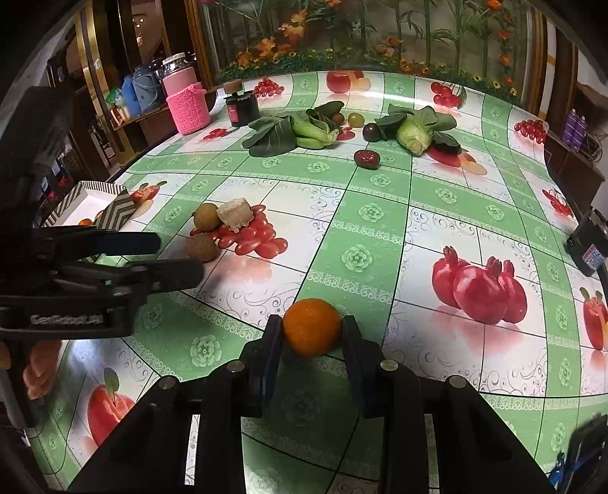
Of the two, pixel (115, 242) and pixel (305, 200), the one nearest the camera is pixel (115, 242).
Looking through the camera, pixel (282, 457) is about 3.4 in away.
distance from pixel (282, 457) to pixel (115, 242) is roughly 7.2 in
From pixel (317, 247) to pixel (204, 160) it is 9.3 in.
